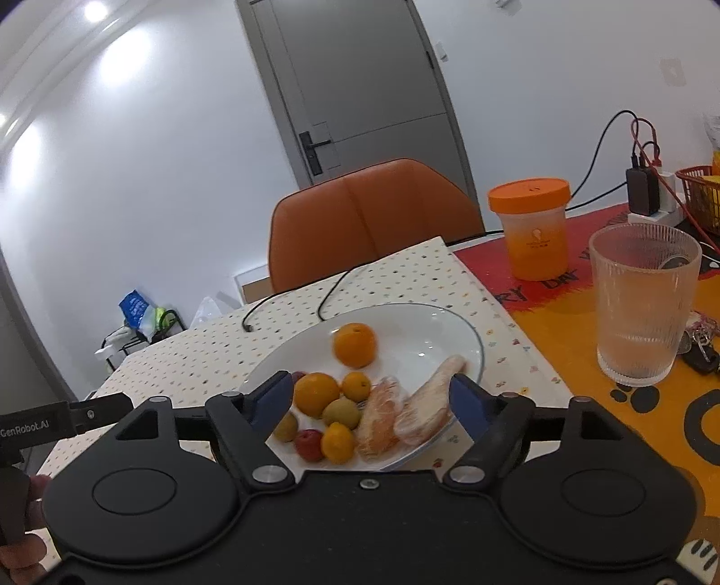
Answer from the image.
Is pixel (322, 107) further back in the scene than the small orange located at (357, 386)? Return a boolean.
True
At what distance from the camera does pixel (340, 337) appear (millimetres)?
299 millimetres
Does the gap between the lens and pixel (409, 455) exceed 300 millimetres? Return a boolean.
False
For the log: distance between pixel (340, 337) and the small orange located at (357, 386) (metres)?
0.06 metres
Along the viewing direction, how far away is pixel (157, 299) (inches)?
70 inches
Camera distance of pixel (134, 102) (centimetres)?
130 centimetres
